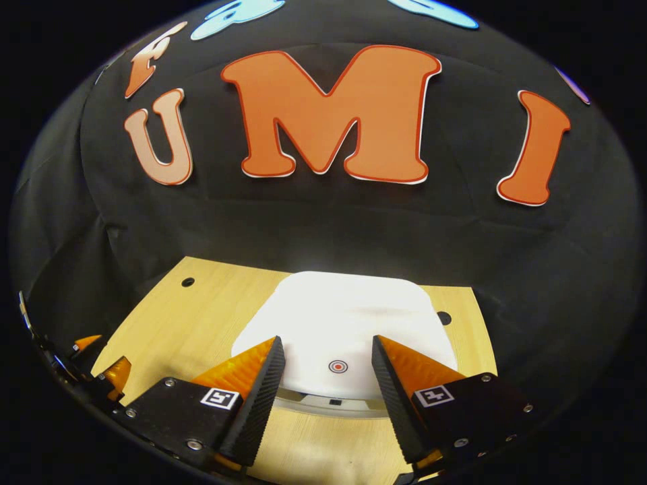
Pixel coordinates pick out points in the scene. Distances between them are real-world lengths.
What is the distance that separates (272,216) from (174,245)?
0.46 meters

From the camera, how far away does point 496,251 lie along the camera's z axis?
40.3 cm

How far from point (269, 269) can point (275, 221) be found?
21.4cm

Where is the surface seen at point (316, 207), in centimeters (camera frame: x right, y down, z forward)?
(-1.4, -7.6, 40.9)

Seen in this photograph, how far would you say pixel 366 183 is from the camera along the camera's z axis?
0.35 m

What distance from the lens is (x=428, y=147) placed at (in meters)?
0.28

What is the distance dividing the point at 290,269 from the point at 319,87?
1.645 ft

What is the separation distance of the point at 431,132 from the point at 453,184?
0.11 m

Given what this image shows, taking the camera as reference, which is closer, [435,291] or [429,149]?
[429,149]

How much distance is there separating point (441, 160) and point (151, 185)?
0.69 metres

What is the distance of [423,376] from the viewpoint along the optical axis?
0.08 meters

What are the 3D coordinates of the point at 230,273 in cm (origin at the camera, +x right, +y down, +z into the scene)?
(-29.1, 11.0, 62.7)

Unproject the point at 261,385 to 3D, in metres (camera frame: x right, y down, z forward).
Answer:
(-0.031, 0.080, 0.081)

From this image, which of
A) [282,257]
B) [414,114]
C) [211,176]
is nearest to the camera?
[414,114]

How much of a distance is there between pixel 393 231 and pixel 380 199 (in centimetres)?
8.9

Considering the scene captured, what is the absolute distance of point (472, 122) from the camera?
226mm

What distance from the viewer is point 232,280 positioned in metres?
0.60

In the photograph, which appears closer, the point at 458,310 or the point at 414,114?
the point at 414,114

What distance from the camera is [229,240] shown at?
21.58 inches

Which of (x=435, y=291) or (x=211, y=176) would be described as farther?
(x=435, y=291)

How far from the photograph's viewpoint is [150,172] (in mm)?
401

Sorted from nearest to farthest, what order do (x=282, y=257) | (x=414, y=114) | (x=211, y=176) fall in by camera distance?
(x=414, y=114), (x=211, y=176), (x=282, y=257)

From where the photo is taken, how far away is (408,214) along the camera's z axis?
382mm
